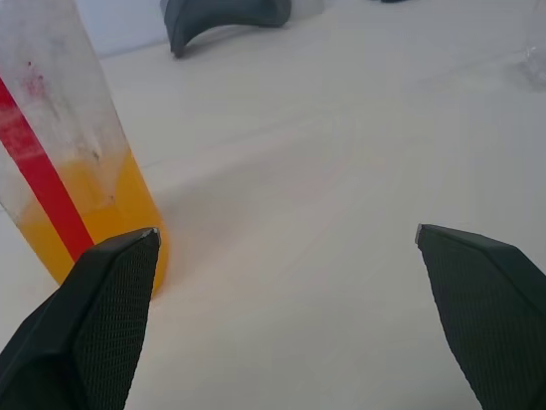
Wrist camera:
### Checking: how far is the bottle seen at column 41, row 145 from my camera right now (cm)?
About 13.7 cm.

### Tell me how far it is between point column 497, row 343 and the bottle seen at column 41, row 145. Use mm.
About 148 mm apart.

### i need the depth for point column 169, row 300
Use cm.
Approximately 17.8 cm.

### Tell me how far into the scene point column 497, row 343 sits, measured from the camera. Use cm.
Point column 497, row 343 sits about 7.2 cm away.

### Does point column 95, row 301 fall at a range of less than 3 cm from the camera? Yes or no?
No

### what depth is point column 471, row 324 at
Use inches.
Its depth is about 3.1 in.

